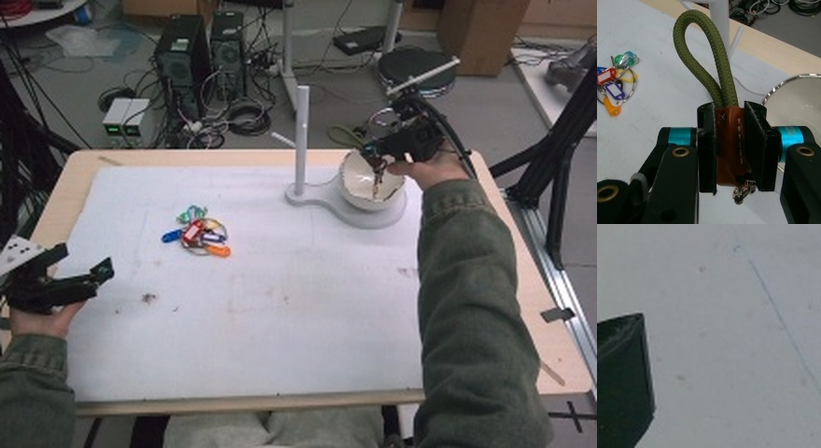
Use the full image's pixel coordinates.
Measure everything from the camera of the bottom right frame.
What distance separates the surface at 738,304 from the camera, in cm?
The surface at 738,304 sits about 25.7 cm away.

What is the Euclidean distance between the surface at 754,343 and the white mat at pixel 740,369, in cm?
Looks like 1.9 cm.

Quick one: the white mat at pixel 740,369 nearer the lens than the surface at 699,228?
Yes

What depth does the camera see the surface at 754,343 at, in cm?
About 23.3 cm from the camera.

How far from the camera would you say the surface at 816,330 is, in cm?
The camera is 23.7 cm from the surface at 816,330.

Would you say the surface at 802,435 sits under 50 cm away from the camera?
Yes

